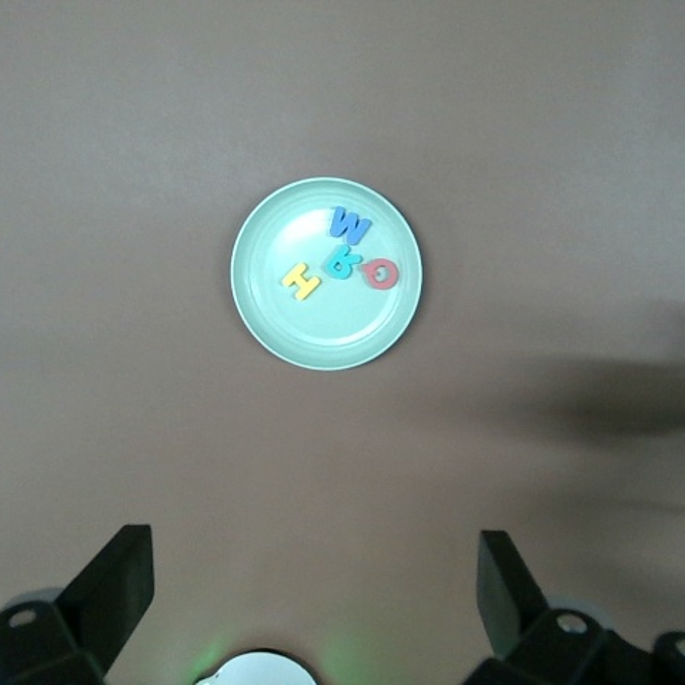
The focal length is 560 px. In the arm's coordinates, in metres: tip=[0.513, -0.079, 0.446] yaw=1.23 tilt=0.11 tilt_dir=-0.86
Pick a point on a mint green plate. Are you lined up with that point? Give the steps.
Mint green plate: pixel (354, 310)
Going straight down, the gripper lands at: (364, 330)
Error right in the image ~ -0.010 m
Error up in the image ~ 0.022 m
Image right, in the arm's axes = (cos(yaw), sin(yaw)) = (cos(1.23), sin(1.23)) = (0.334, 0.942)
Image up, in the arm's axes = (-sin(yaw), cos(yaw)) = (-0.942, 0.334)
Move = error right * image right + error up * image up = -0.010 * (0.334, 0.942) + 0.022 * (-0.942, 0.334) = (-0.024, -0.002) m
New position = tip + move = (0.513, -0.079) + (-0.024, -0.002) = (0.489, -0.081) m
Length of the move = sqrt((-0.024)**2 + (-0.002)**2) = 0.024 m
Lined up (within 0.02 m)? 0.024 >= 0.02, so no
